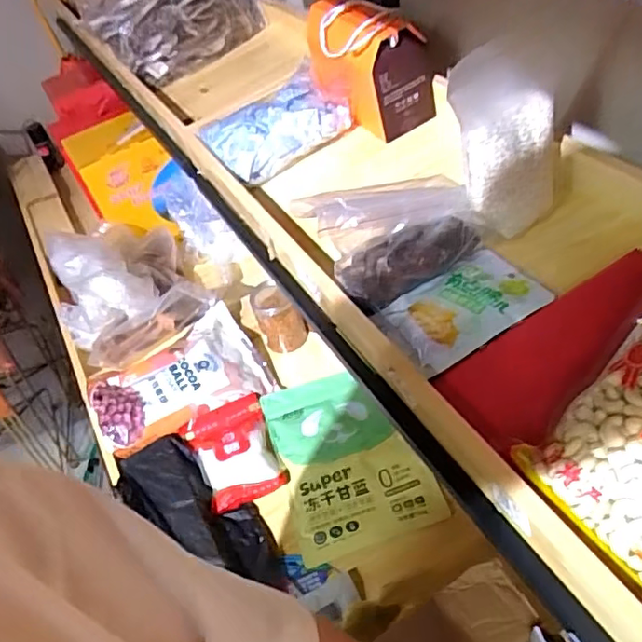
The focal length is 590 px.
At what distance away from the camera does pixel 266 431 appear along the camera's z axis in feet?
3.310

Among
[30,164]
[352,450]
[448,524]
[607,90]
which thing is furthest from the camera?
[30,164]

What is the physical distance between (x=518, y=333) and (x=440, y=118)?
433mm

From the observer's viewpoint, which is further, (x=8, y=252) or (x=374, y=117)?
(x=8, y=252)

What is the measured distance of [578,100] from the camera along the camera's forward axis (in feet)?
2.365

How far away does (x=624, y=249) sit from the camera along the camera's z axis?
1.958ft

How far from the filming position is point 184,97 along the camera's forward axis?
1.233 m

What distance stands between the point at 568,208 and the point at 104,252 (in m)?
0.838

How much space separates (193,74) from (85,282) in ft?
1.530

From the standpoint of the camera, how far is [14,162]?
6.542 ft

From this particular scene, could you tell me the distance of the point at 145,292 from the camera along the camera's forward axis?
3.848 feet

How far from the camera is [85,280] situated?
43.97 inches

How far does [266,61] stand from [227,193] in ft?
1.599

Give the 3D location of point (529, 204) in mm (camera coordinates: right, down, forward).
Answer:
(217, -119, 622)

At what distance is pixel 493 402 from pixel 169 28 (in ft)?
3.228

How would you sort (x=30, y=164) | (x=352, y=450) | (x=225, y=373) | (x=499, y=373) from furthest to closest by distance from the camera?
(x=30, y=164) > (x=225, y=373) > (x=352, y=450) > (x=499, y=373)

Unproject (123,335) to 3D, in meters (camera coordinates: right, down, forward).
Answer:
(-0.382, 0.032, 1.148)

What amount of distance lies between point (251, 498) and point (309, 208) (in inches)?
20.79

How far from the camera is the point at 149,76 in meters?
1.201

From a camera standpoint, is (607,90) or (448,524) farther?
(448,524)

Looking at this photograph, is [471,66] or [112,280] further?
[112,280]

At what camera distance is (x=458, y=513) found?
0.847 metres

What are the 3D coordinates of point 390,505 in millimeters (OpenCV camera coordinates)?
(106, 282, 875)
